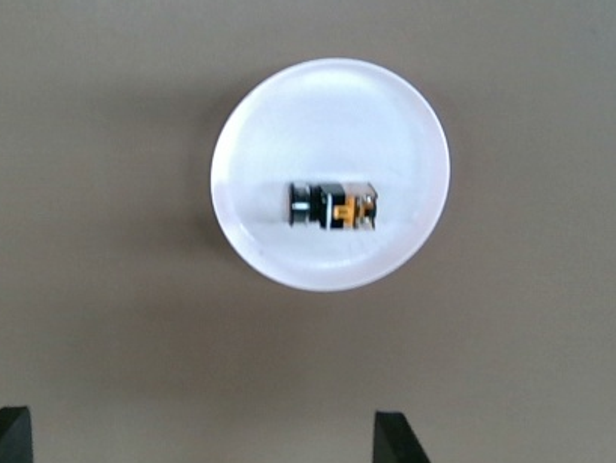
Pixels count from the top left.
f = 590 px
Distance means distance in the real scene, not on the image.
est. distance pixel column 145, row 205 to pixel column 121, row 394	183 millimetres
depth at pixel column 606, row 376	572 millimetres
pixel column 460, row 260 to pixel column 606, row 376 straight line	193 millimetres
